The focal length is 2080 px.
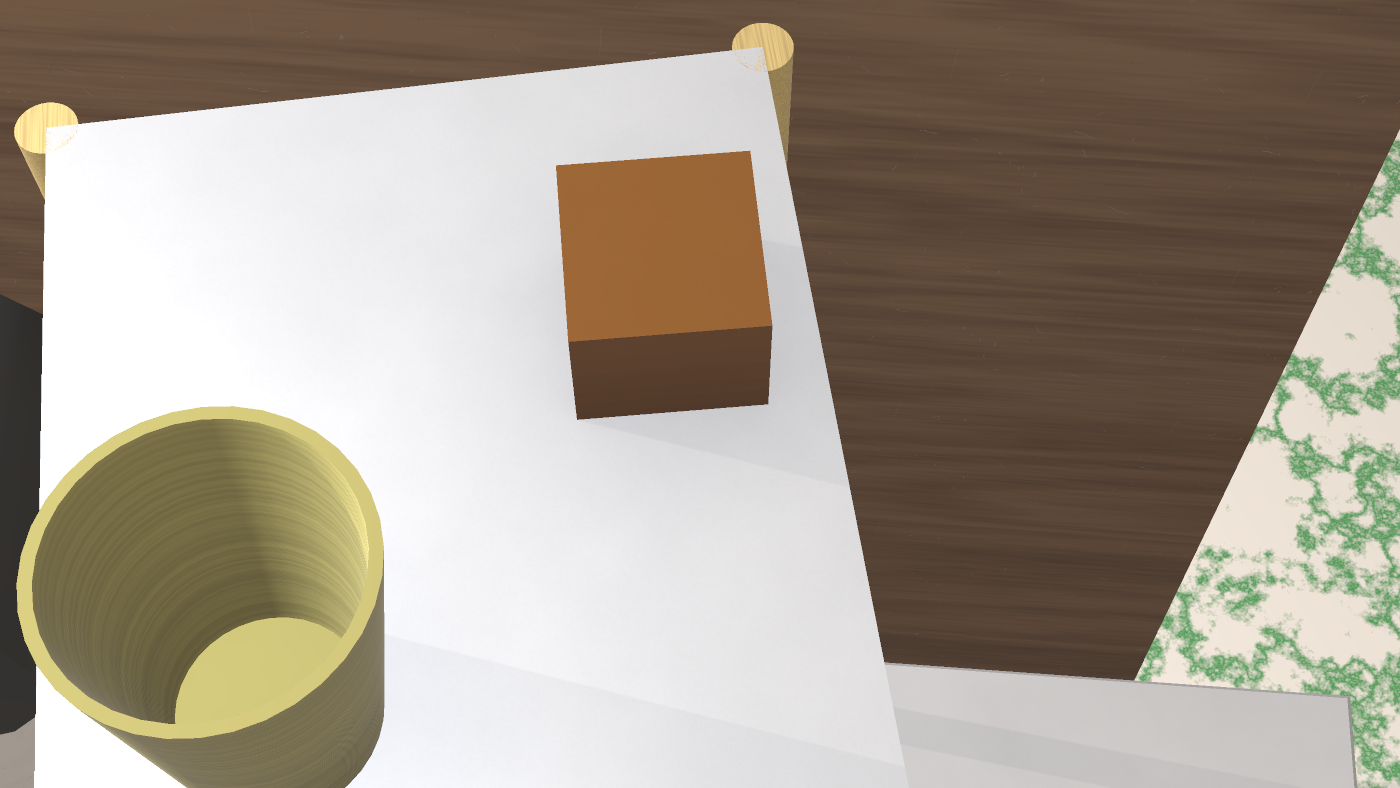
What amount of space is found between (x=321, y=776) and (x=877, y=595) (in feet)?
3.710

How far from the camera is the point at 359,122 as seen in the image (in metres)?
0.569

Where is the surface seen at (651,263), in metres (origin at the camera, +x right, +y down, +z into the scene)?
(-0.012, -0.031, 0.501)

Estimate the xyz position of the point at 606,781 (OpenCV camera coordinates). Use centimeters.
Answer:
(-2.1, 8.9, 47.7)

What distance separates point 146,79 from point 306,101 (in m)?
0.538

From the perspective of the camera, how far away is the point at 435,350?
1.750ft

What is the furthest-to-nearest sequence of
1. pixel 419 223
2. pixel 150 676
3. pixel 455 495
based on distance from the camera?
pixel 419 223
pixel 455 495
pixel 150 676

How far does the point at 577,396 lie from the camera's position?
1.683ft

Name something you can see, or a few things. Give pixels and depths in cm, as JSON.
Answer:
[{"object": "block", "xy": [664, 285], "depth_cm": 49.8}]

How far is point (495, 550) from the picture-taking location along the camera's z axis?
506 millimetres

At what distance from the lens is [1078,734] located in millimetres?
1001

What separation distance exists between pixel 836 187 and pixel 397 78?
23.8cm

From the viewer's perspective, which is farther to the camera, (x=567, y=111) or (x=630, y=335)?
(x=567, y=111)

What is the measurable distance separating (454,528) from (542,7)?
1.762ft

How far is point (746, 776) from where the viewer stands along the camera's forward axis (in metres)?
0.477

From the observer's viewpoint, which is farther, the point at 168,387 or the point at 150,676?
the point at 168,387

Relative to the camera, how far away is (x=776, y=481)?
20.26 inches

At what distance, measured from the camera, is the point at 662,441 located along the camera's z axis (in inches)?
20.48
